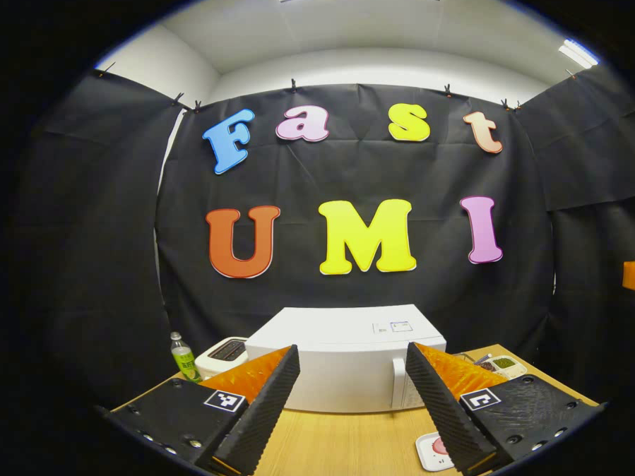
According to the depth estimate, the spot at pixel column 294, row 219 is 822 mm from the camera.
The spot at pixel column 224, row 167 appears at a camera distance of 860 mm.
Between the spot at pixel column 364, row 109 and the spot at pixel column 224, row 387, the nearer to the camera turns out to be the spot at pixel column 224, row 387.
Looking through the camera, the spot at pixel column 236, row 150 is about 865 mm away.
